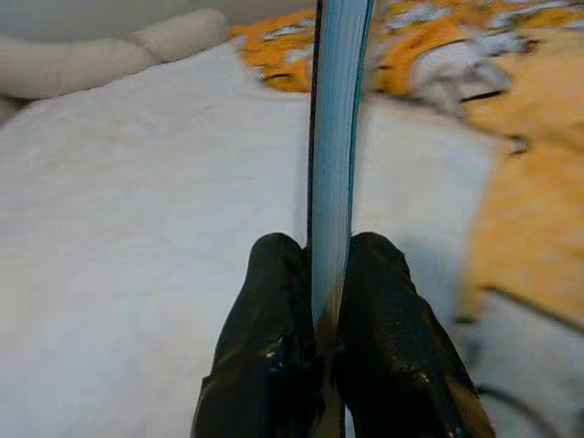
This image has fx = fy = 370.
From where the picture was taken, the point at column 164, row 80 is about 0.95 m away.
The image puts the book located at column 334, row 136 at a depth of 0.07 m.
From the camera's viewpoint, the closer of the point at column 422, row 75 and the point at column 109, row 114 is the point at column 422, row 75.
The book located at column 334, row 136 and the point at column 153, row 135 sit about 0.68 m from each other.
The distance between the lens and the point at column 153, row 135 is 0.68 m.
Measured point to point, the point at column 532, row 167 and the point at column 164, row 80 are 0.87 m apart.
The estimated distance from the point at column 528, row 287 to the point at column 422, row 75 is 0.33 m.
